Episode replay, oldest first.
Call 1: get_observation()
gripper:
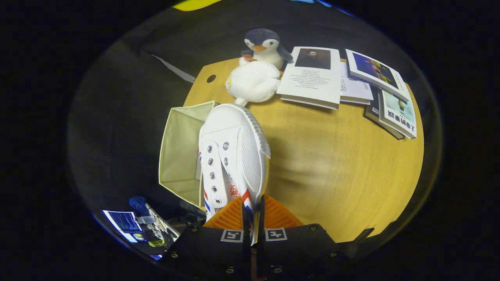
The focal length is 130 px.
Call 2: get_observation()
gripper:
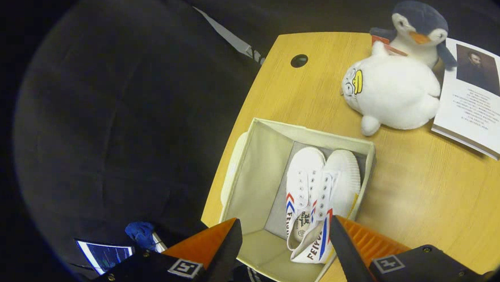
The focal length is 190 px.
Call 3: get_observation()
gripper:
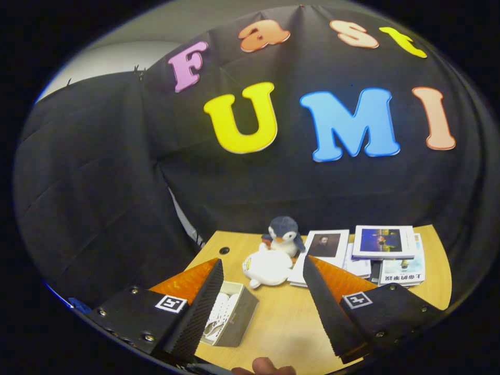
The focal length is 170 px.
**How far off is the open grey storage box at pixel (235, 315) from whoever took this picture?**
313 mm

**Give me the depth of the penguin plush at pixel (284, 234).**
510 mm

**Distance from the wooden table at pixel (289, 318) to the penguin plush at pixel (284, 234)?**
315 mm

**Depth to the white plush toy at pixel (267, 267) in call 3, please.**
502 mm

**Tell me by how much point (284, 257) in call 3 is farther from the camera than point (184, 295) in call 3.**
437 mm

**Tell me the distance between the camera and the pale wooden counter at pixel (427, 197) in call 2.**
205 mm

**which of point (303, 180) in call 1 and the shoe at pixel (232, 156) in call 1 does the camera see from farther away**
Point (303, 180) in call 1

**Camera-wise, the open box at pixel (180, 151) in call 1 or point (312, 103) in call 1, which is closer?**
Point (312, 103) in call 1

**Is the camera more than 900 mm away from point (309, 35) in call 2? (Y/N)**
N

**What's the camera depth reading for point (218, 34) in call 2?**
712 mm

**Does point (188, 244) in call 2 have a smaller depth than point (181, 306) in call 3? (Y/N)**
N

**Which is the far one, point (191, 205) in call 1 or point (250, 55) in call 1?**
Point (191, 205) in call 1

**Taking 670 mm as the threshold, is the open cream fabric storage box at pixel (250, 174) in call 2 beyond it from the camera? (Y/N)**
N

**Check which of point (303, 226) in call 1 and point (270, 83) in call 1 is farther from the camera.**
Point (270, 83) in call 1

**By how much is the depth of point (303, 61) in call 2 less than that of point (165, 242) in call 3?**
416 mm

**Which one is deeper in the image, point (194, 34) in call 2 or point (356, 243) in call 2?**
Point (194, 34) in call 2

